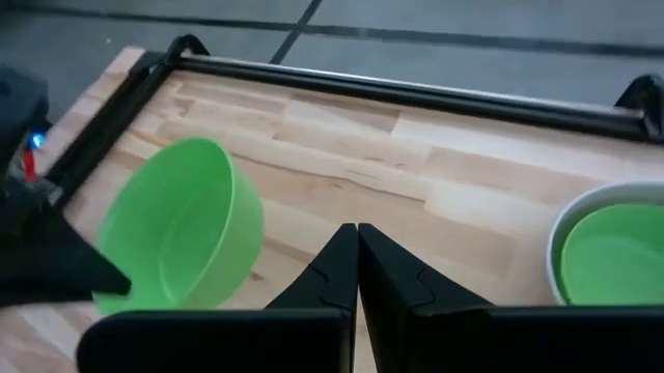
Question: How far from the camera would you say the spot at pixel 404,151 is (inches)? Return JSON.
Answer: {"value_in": 16.5}

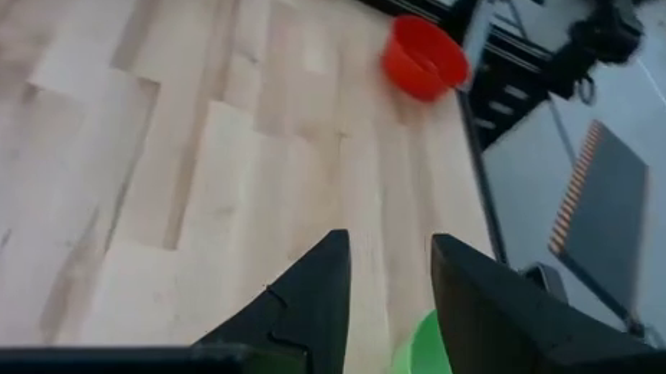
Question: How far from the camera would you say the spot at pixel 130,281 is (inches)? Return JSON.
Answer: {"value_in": 12.3}

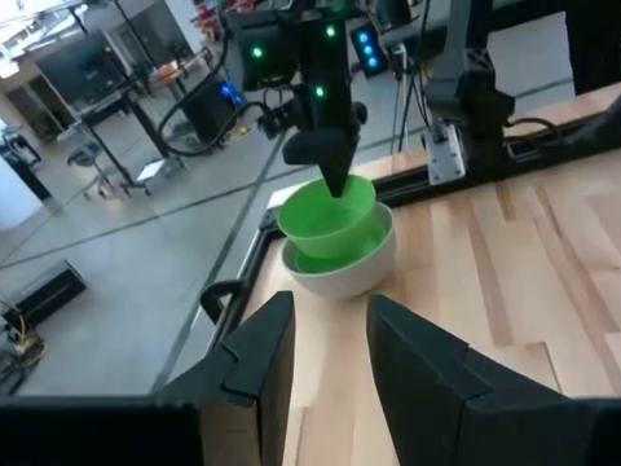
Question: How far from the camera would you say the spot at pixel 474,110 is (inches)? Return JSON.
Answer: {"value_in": 21.3}

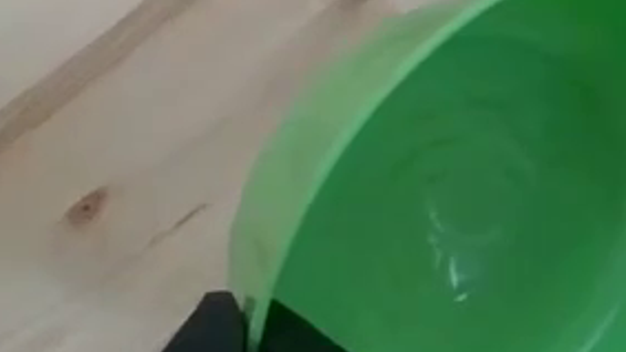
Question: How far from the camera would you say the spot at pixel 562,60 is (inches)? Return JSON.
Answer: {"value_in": 5.9}

